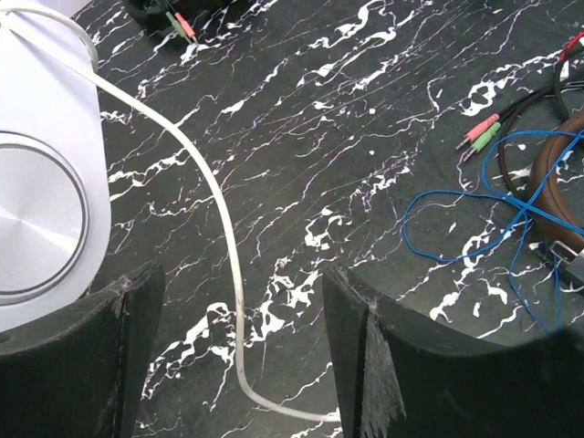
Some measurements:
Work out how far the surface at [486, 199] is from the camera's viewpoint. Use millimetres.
345mm

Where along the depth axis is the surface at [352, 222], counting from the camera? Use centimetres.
36.4cm

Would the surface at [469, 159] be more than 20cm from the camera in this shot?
yes

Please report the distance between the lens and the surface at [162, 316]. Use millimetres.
370mm

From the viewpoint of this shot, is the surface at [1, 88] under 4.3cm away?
no

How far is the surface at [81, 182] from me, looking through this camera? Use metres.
0.119m

